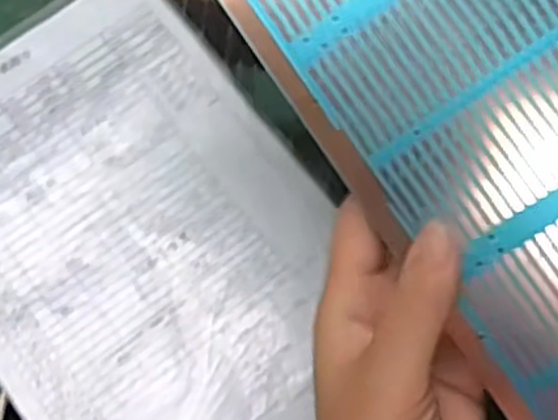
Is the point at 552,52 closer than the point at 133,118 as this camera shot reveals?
Yes

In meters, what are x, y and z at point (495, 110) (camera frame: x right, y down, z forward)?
(0.074, -0.034, 0.287)

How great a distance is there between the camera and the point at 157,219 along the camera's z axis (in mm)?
473

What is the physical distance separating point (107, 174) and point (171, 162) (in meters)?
0.038

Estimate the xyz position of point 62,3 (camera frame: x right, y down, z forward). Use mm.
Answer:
(-139, -132, 514)

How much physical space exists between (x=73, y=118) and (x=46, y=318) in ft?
0.397

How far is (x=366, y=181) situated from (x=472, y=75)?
0.051m

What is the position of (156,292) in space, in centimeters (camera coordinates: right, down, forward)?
(-7.0, 4.7, 46.0)

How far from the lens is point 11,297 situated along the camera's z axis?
17.96 inches

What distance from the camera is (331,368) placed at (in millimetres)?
295

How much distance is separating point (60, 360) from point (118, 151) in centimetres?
12.7

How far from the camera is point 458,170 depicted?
29.0 centimetres

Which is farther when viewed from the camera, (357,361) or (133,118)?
(133,118)

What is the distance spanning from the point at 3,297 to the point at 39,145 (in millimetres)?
91

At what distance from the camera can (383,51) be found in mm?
291

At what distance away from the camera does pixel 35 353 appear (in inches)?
17.35

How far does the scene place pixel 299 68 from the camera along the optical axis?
0.961ft

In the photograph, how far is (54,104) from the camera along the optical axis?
487mm

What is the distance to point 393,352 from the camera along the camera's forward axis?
0.920ft

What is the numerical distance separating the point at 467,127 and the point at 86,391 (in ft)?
0.845
